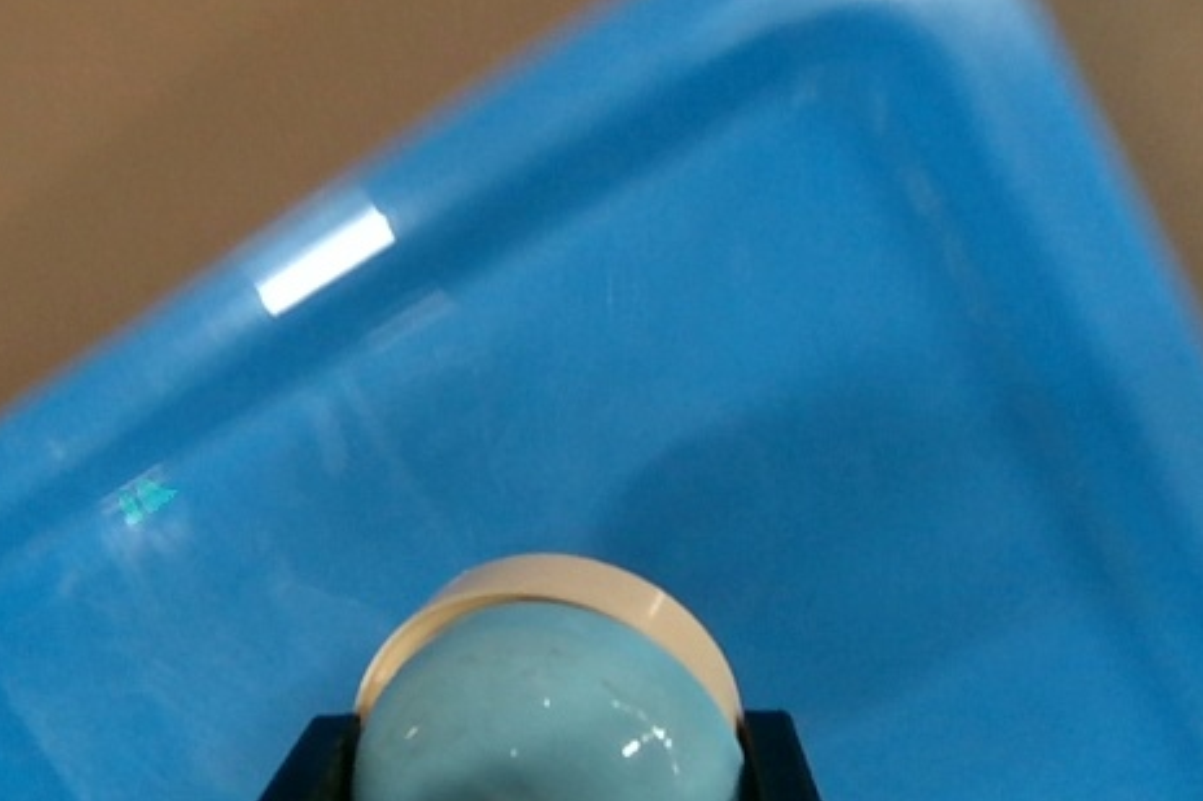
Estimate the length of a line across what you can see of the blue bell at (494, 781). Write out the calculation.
Real size ≈ 5.2 cm
Edge pixels: (353, 781), (740, 781)
Apparent size = 740 - 353 = 387 px
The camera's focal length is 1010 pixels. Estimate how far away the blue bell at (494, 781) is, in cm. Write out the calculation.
Distance = focal length × real size / apparent size = 1010 × 5.2 / 387 = 13.6 cm
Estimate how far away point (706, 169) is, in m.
0.187
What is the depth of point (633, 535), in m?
0.208
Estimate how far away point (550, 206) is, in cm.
18.5
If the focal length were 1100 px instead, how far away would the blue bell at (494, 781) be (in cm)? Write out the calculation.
Distance = focal length × real size / apparent size = 1100 × 5.2 / 387 = 14.8 cm
